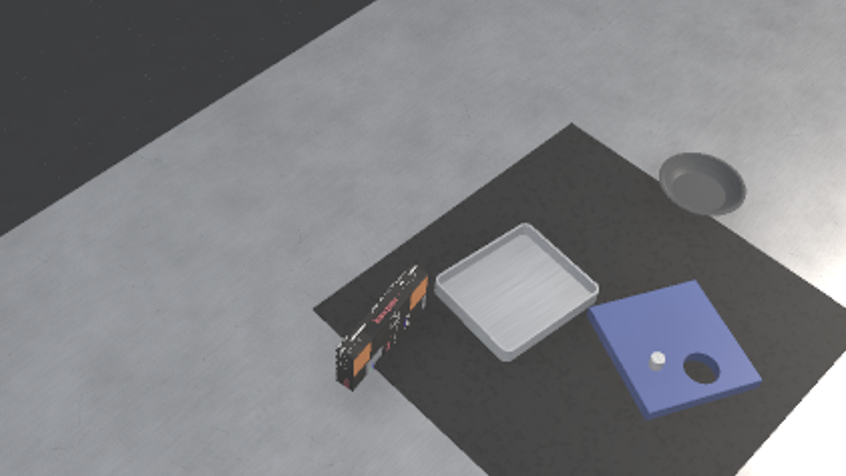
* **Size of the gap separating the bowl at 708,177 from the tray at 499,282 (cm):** 12.3 cm
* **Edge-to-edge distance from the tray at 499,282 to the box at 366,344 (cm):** 1.6 cm
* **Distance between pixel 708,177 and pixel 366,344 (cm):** 39.1 cm
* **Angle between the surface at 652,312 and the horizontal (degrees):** 0°
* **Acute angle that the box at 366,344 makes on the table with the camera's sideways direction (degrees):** 56°
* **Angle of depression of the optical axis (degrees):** 50°
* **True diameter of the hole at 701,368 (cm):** 2.9 cm
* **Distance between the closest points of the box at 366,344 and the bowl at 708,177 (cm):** 25.2 cm
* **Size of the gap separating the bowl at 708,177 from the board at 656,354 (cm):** 7.2 cm
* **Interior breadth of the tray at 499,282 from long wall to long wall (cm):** 8.8 cm
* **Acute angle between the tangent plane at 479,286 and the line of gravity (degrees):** 90°
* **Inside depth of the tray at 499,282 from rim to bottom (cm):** 1.3 cm
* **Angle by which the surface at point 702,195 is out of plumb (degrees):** 90°
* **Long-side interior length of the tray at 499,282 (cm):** 10.4 cm
